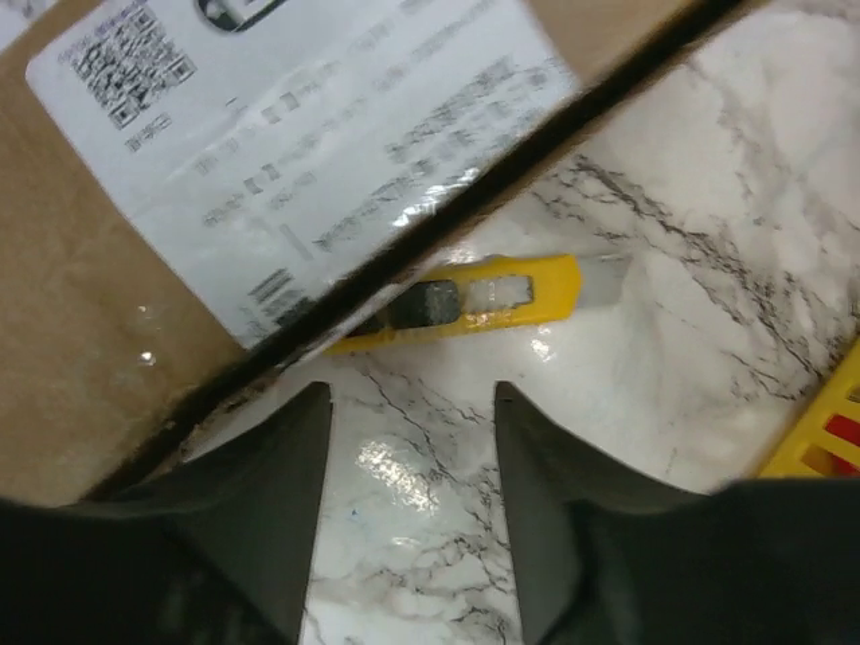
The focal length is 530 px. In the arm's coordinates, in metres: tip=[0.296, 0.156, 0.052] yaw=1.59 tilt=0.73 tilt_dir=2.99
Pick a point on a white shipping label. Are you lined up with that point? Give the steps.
White shipping label: at (270, 137)
Where the gripper would land if it went straight down: (399, 364)
Error right in the image ≈ -0.029 m
Error up in the image ≈ 0.061 m
Image right, in the arm's axes = (cos(yaw), sin(yaw)) = (cos(1.59), sin(1.59)) = (-0.019, 1.000)
Image up, in the arm's axes = (-sin(yaw), cos(yaw)) = (-1.000, -0.019)
Move = error right × image right + error up × image up = -0.029 × (-0.019, 1.000) + 0.061 × (-1.000, -0.019) = (-0.060, -0.030) m
Goal = tip + move = (0.296, 0.156) + (-0.060, -0.030) = (0.236, 0.126) m
Length of the move = √((-0.060)² + (-0.030)²) = 0.067 m
Lined up (within 0.02 m)? 0.067 ≥ 0.02, so no
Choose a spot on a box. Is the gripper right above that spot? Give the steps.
Box: at (156, 298)
Where the gripper would land if it went straight down: (399, 364)
Error right in the image ≈ -0.049 m
Error up in the image ≈ 0.034 m
Image right, in the arm's axes = (cos(yaw), sin(yaw)) = (cos(1.59), sin(1.59)) = (-0.019, 1.000)
Image up, in the arm's axes = (-sin(yaw), cos(yaw)) = (-1.000, -0.019)
Move = error right × image right + error up × image up = -0.049 × (-0.019, 1.000) + 0.034 × (-1.000, -0.019) = (-0.033, -0.050) m
Goal = tip + move = (0.296, 0.156) + (-0.033, -0.050) = (0.263, 0.106) m
Length of the move = √((-0.033)² + (-0.050)²) = 0.060 m
Lined up (within 0.02 m)? 0.060 ≥ 0.02, so no
